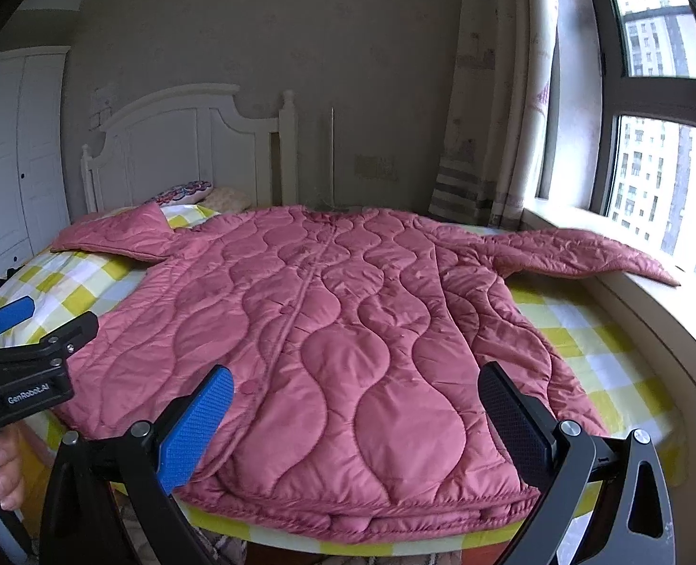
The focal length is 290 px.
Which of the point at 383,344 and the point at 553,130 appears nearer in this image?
the point at 383,344

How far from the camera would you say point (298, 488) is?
139 millimetres

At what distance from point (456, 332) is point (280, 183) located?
4.044 ft

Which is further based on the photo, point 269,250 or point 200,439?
point 269,250

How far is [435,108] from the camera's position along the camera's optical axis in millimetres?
1125

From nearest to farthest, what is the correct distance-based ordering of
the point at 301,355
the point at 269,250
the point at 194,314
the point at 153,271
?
the point at 301,355
the point at 194,314
the point at 153,271
the point at 269,250

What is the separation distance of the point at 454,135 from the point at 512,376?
989 mm

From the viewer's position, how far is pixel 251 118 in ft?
3.85

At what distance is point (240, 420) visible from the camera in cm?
17.2

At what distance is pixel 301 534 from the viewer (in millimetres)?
127

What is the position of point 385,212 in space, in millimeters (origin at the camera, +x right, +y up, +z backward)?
(82, 154, -621)

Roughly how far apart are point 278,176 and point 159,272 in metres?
1.05

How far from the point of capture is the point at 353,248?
1.496 ft

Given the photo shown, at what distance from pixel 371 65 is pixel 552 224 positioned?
107.3 cm

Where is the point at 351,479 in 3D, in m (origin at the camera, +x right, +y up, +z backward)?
(0.001, -0.117, -0.145)

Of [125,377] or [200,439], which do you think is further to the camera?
[125,377]

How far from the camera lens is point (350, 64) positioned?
105.6 cm

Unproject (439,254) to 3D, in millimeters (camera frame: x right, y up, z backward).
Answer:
(141, 43, -435)

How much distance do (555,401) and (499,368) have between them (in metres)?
0.16

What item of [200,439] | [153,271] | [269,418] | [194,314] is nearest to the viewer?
[200,439]

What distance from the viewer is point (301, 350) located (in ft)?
0.80

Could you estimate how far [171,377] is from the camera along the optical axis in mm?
211

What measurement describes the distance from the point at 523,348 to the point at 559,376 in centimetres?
4.8
